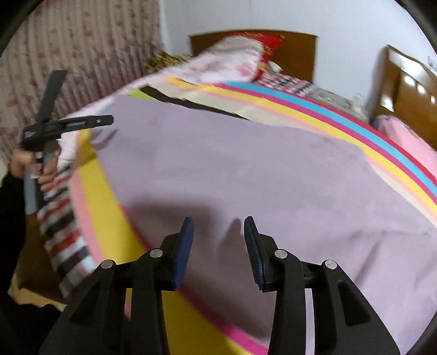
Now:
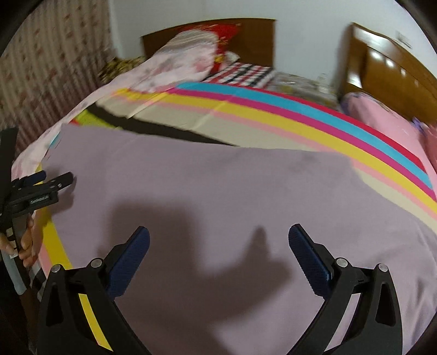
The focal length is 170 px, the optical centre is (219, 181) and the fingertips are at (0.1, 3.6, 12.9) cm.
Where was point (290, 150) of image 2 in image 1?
[314, 134]
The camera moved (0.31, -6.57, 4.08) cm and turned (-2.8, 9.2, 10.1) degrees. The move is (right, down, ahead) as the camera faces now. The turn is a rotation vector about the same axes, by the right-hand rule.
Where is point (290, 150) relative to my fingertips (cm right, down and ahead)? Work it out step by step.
Match in image 1: (314, 134)
Lens distortion: too large to triangulate
Depth ≈ 20.0 cm
Right of the camera ≈ 9.0 cm
Down from the camera ≈ -3.8 cm
From the fingertips = (right, down, depth) - fingertips = (9.0, -3.8, 20.0) - (0.1, 3.6, 12.9) = (8.9, -7.4, 7.1) cm
Would closing now pinch that exact spot? no
